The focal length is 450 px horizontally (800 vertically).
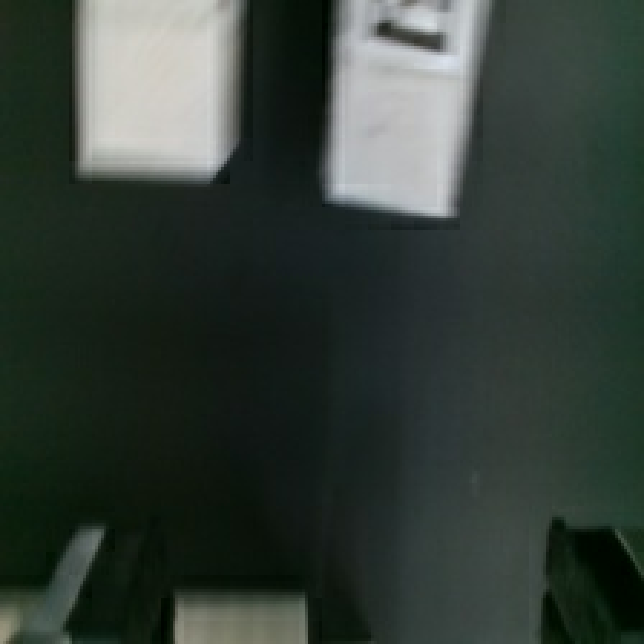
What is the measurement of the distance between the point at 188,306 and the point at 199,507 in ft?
0.130

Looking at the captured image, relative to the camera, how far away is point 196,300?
141 mm

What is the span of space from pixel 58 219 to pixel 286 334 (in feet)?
0.227

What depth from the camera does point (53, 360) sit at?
140mm

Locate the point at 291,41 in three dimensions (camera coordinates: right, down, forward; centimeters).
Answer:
(-1.0, -4.5, 13.1)

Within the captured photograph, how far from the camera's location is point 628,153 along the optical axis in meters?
0.145

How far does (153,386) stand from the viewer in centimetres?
14.4

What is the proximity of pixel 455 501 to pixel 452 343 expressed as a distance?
3.3 cm

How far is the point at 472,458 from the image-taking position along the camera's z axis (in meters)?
0.158

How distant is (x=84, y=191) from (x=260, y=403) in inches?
2.48

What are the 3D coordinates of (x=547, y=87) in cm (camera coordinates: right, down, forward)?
(6.8, -3.9, 14.0)

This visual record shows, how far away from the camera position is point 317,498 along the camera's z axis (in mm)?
155

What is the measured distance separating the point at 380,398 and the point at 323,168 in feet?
0.154

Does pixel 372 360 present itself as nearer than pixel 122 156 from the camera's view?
No

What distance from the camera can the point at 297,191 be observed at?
0.453 ft

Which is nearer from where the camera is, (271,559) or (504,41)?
(504,41)

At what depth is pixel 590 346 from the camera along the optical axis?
155 millimetres

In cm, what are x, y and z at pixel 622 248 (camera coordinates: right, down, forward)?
(9.8, -1.3, 15.0)

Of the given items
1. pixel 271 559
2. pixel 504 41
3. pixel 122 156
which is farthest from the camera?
pixel 271 559

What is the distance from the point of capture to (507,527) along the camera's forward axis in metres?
0.164

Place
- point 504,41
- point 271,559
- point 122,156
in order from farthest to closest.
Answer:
point 271,559, point 504,41, point 122,156

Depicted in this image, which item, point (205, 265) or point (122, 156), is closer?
point (122, 156)
